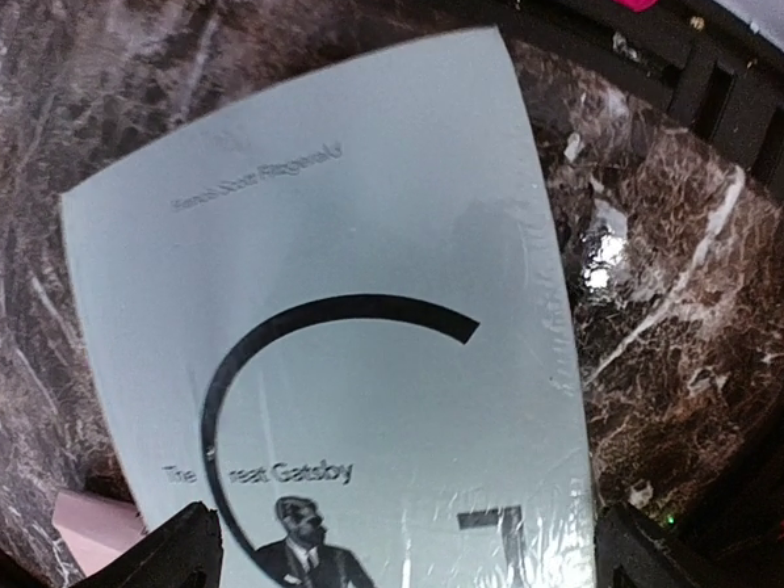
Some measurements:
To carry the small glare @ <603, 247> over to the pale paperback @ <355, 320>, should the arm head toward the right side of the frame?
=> No
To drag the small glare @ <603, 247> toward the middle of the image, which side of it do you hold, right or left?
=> Left
